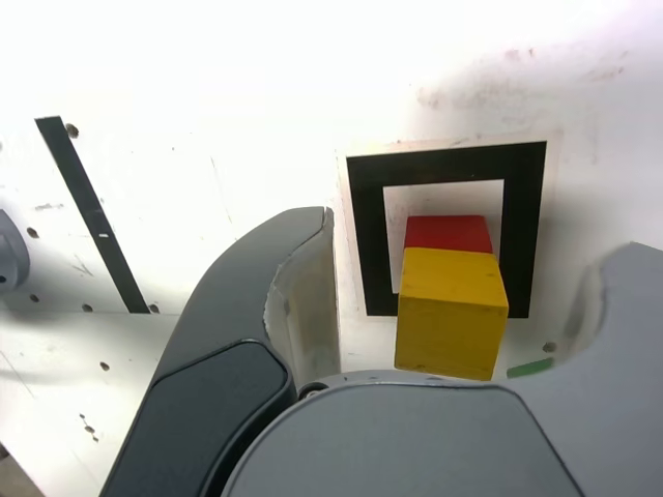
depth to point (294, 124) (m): 0.213
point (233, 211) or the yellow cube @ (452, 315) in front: yellow cube @ (452, 315)
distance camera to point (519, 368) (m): 0.259
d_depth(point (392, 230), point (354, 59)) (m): 0.040
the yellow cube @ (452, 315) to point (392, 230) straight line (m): 0.086
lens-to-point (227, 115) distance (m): 0.219
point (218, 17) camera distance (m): 0.195
